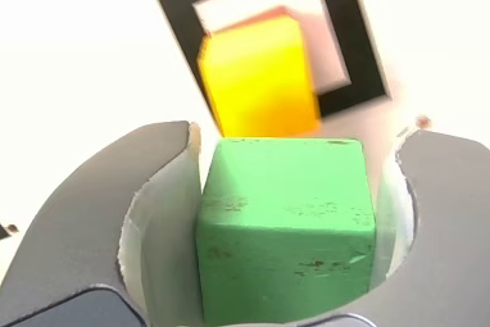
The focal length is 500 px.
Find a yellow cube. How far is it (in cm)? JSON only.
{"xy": [254, 64], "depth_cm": 19.6}
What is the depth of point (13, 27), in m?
0.281
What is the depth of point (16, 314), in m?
0.072
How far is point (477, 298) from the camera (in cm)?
6.2
